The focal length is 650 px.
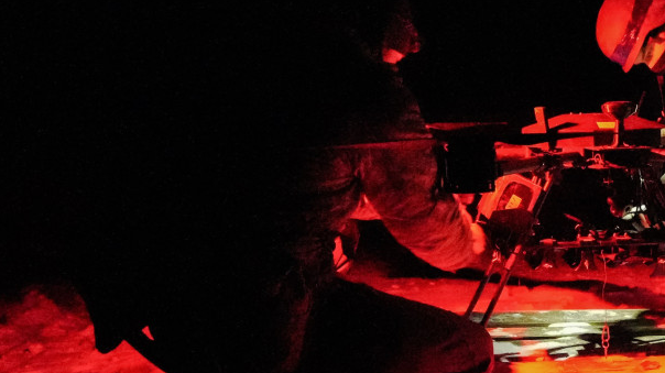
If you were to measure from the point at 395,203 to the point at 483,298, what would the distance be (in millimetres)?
3820

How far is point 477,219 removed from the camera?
3809 millimetres

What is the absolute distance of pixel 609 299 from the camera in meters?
6.39

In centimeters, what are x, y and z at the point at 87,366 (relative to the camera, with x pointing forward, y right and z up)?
(579, -193, -150)

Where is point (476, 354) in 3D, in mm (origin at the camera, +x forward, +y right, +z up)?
(3150, 728, -853)

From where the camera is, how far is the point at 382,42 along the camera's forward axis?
3.00 m

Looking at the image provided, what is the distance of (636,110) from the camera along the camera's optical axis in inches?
131

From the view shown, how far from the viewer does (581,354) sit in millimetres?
3771

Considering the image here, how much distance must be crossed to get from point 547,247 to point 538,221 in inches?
7.0

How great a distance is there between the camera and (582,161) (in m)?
3.24

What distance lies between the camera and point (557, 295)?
653 cm

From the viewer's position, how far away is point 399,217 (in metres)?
3.02

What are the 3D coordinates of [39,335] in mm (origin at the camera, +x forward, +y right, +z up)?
(6618, -2604, -1393)

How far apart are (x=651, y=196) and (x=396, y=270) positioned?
5322 mm

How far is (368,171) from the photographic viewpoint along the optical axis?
292 cm

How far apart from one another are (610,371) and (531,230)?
0.94 metres
